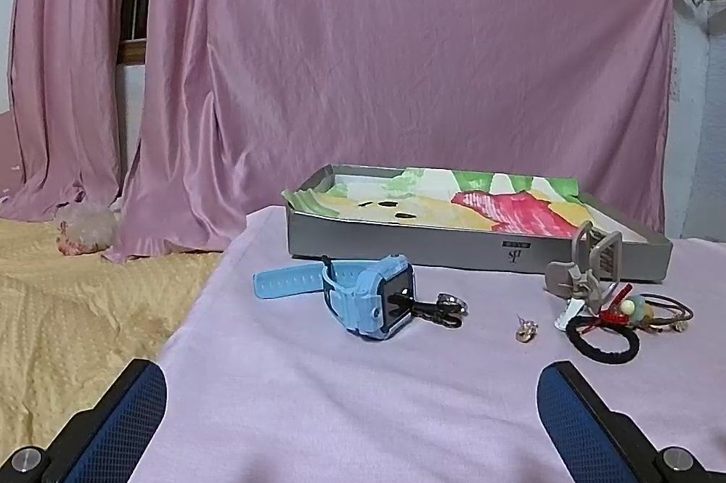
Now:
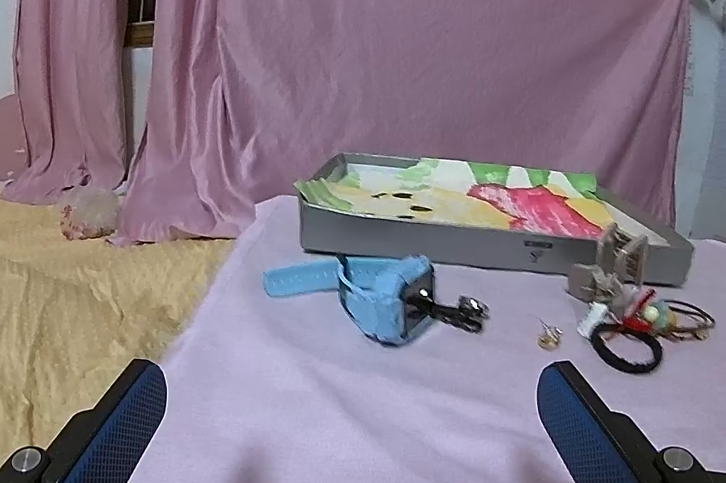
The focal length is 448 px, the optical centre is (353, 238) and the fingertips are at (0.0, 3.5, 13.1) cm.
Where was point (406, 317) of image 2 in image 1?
[387, 313]
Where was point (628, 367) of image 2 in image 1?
[604, 357]
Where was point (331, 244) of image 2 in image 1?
[317, 249]
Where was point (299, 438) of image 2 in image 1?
[292, 427]
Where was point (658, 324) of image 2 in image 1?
[635, 317]
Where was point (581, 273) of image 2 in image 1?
[558, 270]
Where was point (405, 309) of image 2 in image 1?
[385, 305]
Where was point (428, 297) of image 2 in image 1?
[408, 296]
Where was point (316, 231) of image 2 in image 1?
[302, 237]
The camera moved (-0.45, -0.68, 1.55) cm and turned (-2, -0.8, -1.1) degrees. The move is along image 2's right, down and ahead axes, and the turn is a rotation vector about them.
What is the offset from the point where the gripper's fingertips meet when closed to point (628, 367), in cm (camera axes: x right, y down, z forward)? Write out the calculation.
Match in image 1: (604, 357)
Lens distortion: too large to triangulate
Estimated depth ≈ 21.6 cm
Right of the camera ≈ 15.9 cm
Down from the camera ≈ 7.5 cm
From the fingertips = (right, down, depth) - fingertips = (15.9, 7.5, 21.6) - (0.0, 3.5, 13.1) = (15.9, 4.0, 8.5) cm
Would the fingertips close on that exact spot? no
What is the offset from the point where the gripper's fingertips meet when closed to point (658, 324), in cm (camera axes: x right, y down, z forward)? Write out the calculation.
Match in image 1: (635, 317)
Lens distortion: too large to triangulate
Estimated depth ≈ 24.7 cm
Right of the camera ≈ 20.6 cm
Down from the camera ≈ 5.8 cm
From the fingertips = (right, down, depth) - fingertips = (20.6, 5.8, 24.7) - (0.0, 3.5, 13.1) = (20.6, 2.3, 11.6) cm
Would the fingertips close on that exact spot? no
